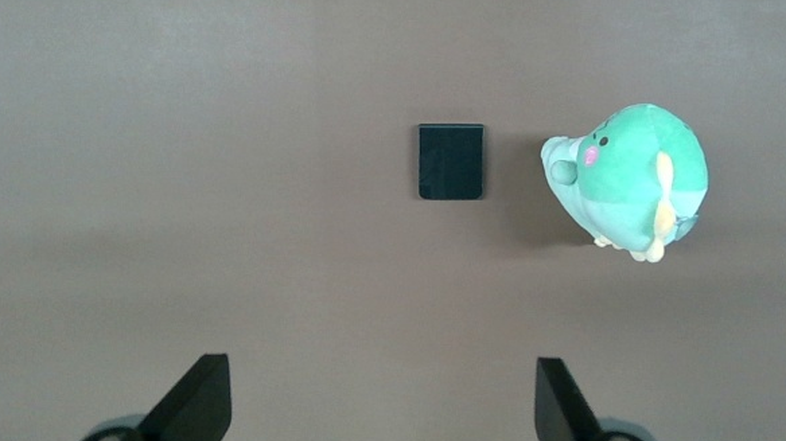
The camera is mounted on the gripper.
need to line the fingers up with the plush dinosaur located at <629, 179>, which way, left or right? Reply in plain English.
Relative to the end effector, the plush dinosaur located at <629, 179> falls on the right.
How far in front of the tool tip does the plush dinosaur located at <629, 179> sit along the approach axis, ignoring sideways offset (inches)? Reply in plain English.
Looking down the gripper's axis, the fingertips are behind the plush dinosaur located at <629, 179> by 10.1in.
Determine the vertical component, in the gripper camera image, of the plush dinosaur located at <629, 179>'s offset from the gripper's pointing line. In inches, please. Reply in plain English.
In the gripper's frame, the plush dinosaur located at <629, 179> sits relative to its pointing line, up or down, at 1.2in up.
